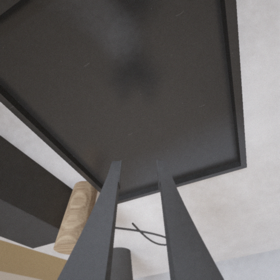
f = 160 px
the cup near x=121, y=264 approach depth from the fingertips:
3.6 cm
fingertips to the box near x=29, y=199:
15.1 cm
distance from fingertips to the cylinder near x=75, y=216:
13.3 cm
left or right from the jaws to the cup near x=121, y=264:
left
